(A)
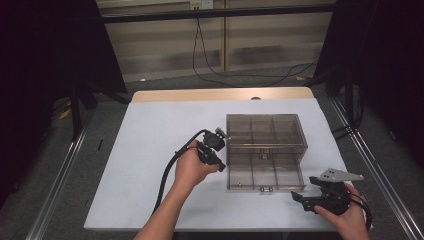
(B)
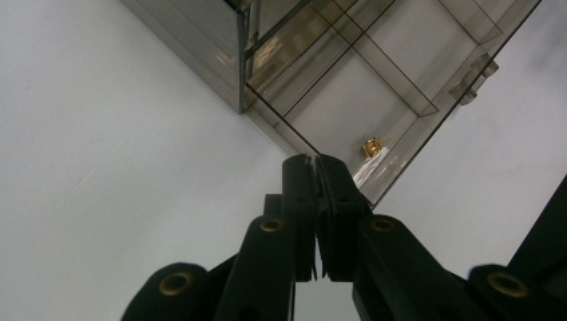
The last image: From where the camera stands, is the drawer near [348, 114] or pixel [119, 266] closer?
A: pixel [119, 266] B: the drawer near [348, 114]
A: pixel [119, 266]
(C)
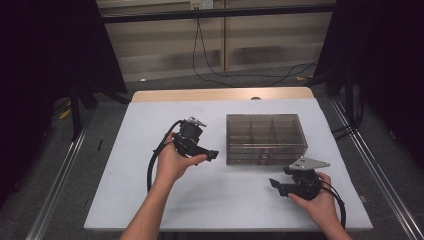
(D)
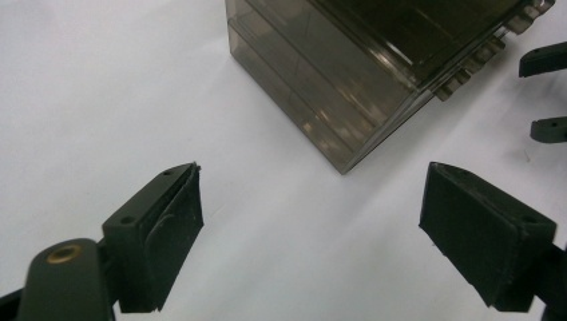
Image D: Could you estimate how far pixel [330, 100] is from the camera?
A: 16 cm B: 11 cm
A: 16 cm
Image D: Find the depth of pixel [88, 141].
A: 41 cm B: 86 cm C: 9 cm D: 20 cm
D: 20 cm
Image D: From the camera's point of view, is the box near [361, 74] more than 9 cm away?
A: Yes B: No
A: Yes
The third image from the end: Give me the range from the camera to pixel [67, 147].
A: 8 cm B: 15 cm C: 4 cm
B: 15 cm
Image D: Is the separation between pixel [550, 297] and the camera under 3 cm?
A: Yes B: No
B: No
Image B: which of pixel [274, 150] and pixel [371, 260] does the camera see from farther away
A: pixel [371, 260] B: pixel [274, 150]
B: pixel [274, 150]
